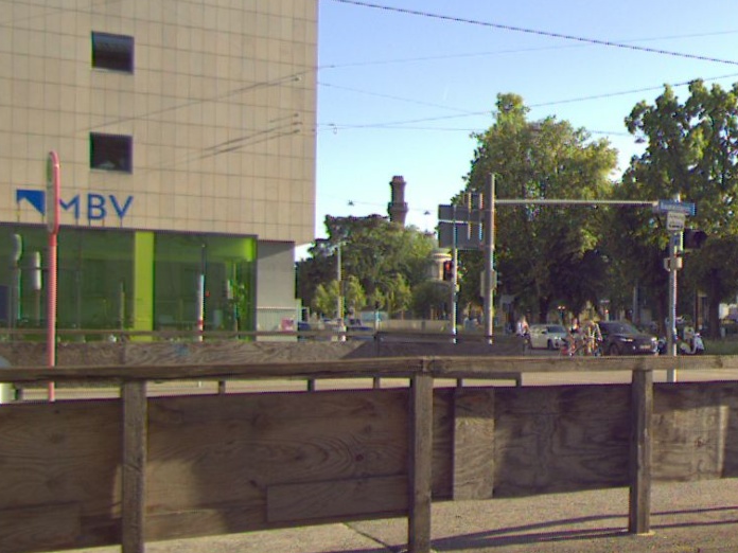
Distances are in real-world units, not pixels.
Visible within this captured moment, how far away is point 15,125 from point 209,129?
597cm

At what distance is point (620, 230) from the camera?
68688 mm

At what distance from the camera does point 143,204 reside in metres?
39.5

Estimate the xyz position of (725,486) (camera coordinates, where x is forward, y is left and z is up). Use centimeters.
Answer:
(767, -272, -157)

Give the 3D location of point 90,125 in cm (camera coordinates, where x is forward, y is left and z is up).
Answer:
(3914, 902, 488)

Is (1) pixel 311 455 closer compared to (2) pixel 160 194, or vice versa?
(1) pixel 311 455

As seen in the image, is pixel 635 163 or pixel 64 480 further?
pixel 635 163

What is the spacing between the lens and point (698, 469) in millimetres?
6458

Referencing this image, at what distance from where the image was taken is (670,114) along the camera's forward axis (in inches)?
2463

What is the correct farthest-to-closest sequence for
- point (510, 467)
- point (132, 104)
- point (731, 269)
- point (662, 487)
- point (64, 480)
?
point (731, 269), point (132, 104), point (662, 487), point (510, 467), point (64, 480)

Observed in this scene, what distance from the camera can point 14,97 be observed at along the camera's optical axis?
126ft

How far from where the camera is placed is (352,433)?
576 cm

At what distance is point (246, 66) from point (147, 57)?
3238 mm

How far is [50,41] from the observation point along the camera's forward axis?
127ft

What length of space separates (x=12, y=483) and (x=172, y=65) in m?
35.8

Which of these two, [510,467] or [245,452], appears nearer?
[245,452]

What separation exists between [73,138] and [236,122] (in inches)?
210

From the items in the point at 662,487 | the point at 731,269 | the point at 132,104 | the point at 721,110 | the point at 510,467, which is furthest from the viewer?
the point at 721,110

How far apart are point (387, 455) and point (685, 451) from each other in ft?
6.56

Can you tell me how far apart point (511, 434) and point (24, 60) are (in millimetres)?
35387

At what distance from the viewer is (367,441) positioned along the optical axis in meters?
5.79

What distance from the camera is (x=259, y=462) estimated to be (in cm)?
566

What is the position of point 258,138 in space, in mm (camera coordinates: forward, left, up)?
(40586, 3744, 4849)
